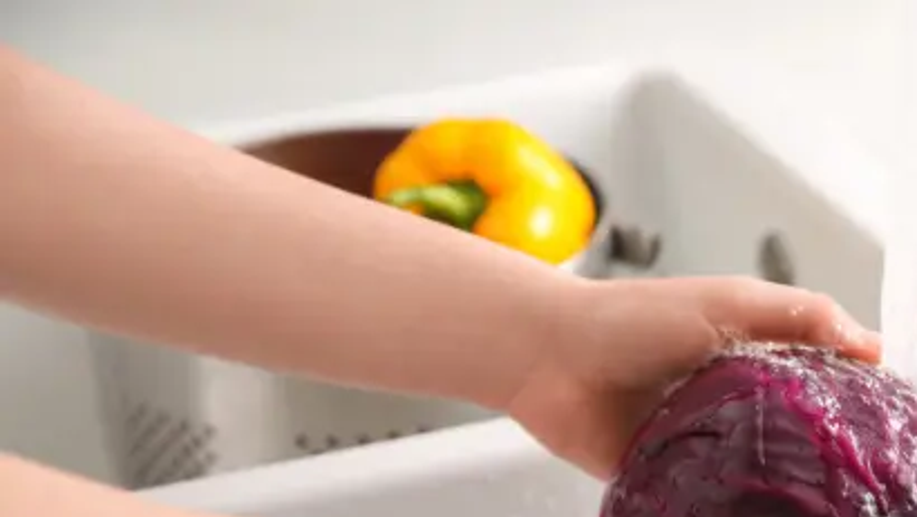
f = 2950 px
- Judge whether the red cabbage at pixel (808,491) lies more than 24 inches away from the camera.
- yes
- Of the yellow bell pepper and the spot at pixel (681,332), which lies nearer to the camera? Use a full sentence.
- Weighing the yellow bell pepper against the spot at pixel (681,332) for camera distance, the nearer is the spot at pixel (681,332).
- Does the spot at pixel (714,509) appear closer to the camera than the spot at pixel (72,368) in this picture?
- yes
- How far is the spot at pixel (602,318) from where the picture was taken? Use a full sentence.
- The spot at pixel (602,318) appears at a camera distance of 41.6 inches.
- The red cabbage at pixel (808,491) to the yellow bell pepper at pixel (493,186), how far? Use a full sentence.
- Measured in 3D, the distance from the red cabbage at pixel (808,491) to the yellow bell pepper at pixel (493,186) is 17.6 inches.
